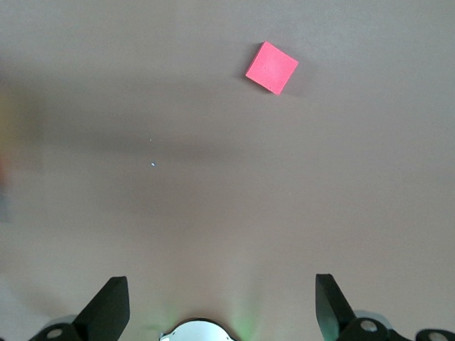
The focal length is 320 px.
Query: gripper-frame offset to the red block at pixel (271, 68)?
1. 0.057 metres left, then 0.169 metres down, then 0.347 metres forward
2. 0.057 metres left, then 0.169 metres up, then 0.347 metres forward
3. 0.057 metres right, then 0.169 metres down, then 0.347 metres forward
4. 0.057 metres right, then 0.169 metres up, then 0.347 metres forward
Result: 4
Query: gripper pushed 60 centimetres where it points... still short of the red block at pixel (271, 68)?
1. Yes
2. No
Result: 2
